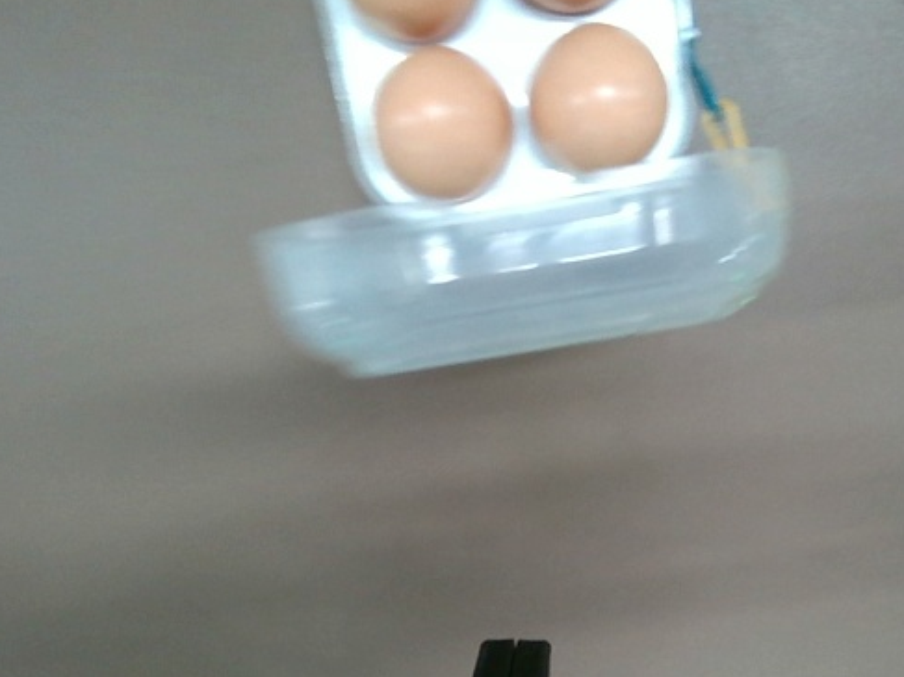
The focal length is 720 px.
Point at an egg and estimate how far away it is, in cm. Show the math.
Pixel: (598, 91)
Edges: (599, 25), (599, 167)
Span in pixels = 167 - 25 = 142 px
Physical span ~ 3.8 cm
Distance from the camera = focal length * physical span / span in pixels = 720 * 3.8 / 142 = 19.3 cm
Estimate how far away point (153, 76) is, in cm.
23.7
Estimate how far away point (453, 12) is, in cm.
20.0
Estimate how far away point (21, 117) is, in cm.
24.1
